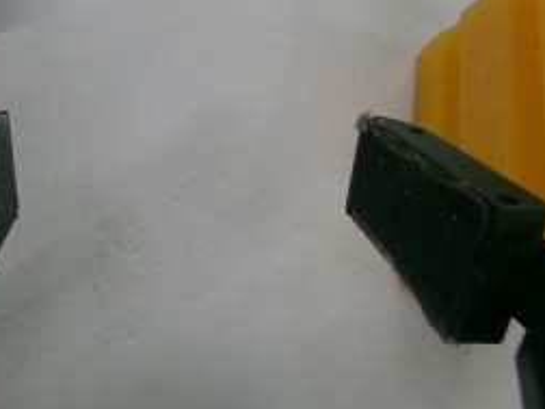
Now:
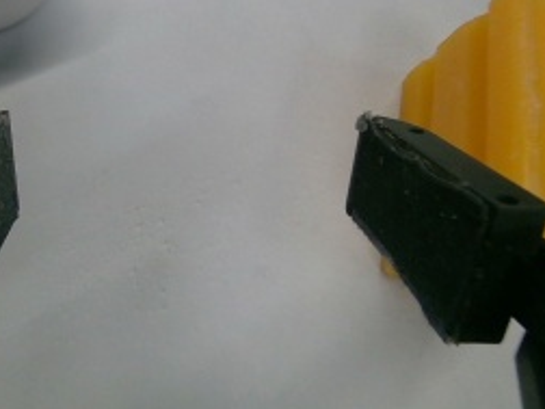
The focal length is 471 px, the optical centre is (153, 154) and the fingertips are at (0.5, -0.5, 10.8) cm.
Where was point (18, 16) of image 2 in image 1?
out of view
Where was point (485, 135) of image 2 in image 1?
[542, 112]
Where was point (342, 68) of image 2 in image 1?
[347, 39]
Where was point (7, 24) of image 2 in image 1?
out of view
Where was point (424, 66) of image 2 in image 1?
[446, 36]
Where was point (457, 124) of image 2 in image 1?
[498, 102]
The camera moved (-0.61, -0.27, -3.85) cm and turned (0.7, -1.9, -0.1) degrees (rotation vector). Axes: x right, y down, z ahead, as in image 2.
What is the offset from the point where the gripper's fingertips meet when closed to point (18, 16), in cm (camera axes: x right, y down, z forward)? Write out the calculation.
Match in image 1: out of view, so can't triangulate
Depth by eye ≈ 19.6 cm
Right of the camera = (x - centre x) * depth / focal length = (18 - 153) * 19.6 / 471 = -5.6 cm
Down from the camera = (y - centre y) * depth / focal length = (16 - 154) * 19.6 / 471 = -5.7 cm
Offset = (right, down, depth) - fingertips = (-5.6, -5.7, 19.6) - (0.5, -0.5, 10.8) = (-6.1, -5.2, 8.8) cm
Between the fingers? no
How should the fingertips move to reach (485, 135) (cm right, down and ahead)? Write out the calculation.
Match in image 1: (542, 112)
Lens distortion: small
Without the rotation = (542, 112) rotated by (-0.7, 1.9, 0.1) degrees = (569, 117)
Parallax in x = 569 - 485 = 84 px
Pixels from centre = 569 - 153 = 416 px
Depth = (focal length * move right - pixels from centre * move ahead) / parallax = (471 * (-0.61) - 416 * (-3.85)) / 84 = (-287.31 - (-1601.6)) / 84 = 1314.29 / 84 = 15.6 cm
Right of the camera = (x - centre x) * depth / focal length = (485 - 153) * 15.6 / 471 = 11.0 cm
Down from the camera = (y - centre y) * depth / focal length = (135 - 154) * 15.6 / 471 = -0.6 cm
Offset = (right, down, depth) - fingertips = (11.0, -0.6, 15.6) - (0.5, -0.5, 10.8) = (10.5, -0.1, 4.8) cm
Between the fingers? no
